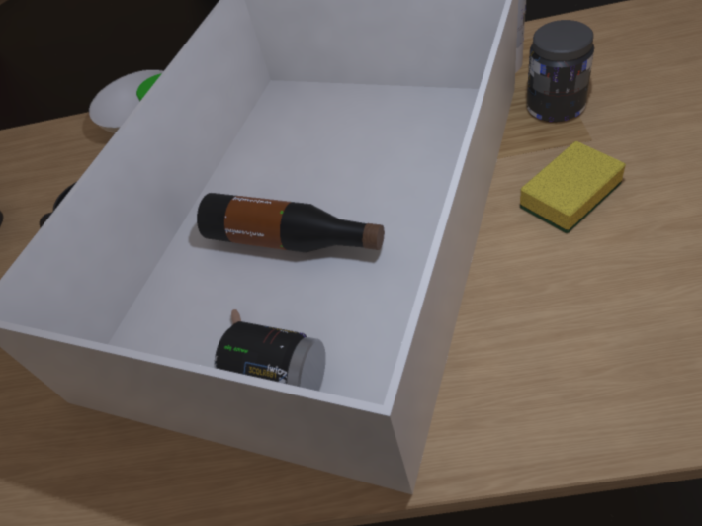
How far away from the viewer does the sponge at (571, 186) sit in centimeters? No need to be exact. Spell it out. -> Seventy centimetres.
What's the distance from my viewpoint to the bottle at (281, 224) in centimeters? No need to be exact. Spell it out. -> Seventy-one centimetres.
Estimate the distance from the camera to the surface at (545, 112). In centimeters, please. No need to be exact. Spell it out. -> Eighty-one centimetres.
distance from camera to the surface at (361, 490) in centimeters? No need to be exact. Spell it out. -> Fifty-six centimetres.
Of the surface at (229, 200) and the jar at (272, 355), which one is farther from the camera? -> The surface at (229, 200).
